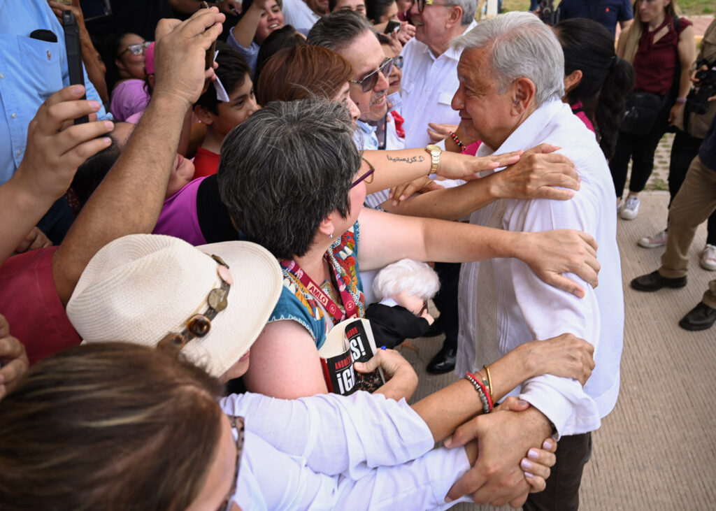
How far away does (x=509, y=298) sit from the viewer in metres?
1.99

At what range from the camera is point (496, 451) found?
54.4 inches

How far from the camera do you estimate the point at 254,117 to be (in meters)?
1.46

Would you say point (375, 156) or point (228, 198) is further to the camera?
point (375, 156)

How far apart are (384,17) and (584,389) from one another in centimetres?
511

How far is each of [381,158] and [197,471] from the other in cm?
157

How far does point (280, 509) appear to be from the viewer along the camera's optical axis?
3.87 ft

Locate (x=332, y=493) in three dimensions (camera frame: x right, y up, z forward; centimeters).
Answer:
(-6, -60, 129)

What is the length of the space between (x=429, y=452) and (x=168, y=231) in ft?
3.71

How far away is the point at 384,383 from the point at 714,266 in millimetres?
3800

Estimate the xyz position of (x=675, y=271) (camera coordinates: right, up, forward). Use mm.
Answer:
(2469, -125, 3992)

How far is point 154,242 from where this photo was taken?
1.15 metres

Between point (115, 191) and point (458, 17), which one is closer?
point (115, 191)

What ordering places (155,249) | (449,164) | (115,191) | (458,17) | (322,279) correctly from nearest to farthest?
(155,249) < (115,191) < (322,279) < (449,164) < (458,17)

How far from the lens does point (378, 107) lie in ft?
9.32

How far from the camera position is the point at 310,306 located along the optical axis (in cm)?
149

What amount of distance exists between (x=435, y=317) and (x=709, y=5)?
1189 cm

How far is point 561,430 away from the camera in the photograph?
4.94ft

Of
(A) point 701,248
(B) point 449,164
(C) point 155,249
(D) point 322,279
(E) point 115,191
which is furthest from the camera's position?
(A) point 701,248

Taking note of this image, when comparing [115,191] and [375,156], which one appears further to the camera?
[375,156]

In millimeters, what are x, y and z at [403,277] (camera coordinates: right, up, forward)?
(160, -77, 1821)

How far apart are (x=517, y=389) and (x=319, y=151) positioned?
1.19 m

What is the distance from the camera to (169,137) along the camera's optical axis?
1480 mm
